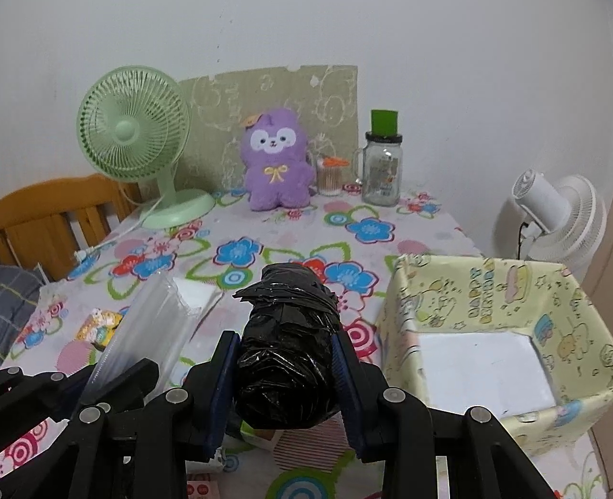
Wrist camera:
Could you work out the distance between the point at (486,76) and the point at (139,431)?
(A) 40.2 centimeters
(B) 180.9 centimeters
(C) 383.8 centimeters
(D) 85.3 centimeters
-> D
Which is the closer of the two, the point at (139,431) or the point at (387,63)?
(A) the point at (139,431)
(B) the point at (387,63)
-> A
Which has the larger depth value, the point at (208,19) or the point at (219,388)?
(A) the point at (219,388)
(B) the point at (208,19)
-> B
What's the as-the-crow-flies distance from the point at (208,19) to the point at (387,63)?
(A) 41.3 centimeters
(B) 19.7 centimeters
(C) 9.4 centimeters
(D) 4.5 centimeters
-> A
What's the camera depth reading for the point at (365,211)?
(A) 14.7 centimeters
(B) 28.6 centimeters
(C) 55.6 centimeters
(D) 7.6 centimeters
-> C
